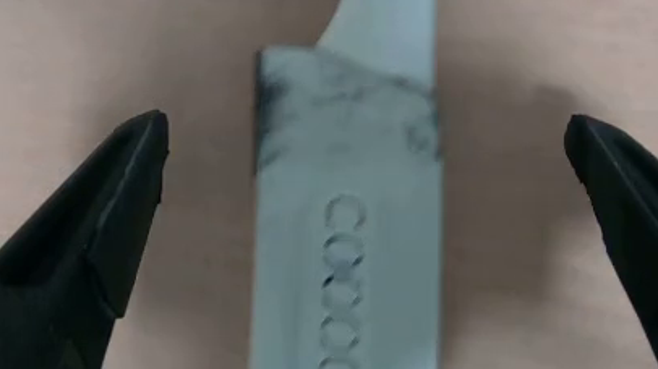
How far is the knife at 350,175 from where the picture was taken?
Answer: 12.4 cm
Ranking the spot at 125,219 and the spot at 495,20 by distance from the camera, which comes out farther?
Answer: the spot at 495,20
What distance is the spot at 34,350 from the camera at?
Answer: 6.9 cm
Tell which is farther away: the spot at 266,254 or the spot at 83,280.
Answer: the spot at 266,254
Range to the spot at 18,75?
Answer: 13.5 cm
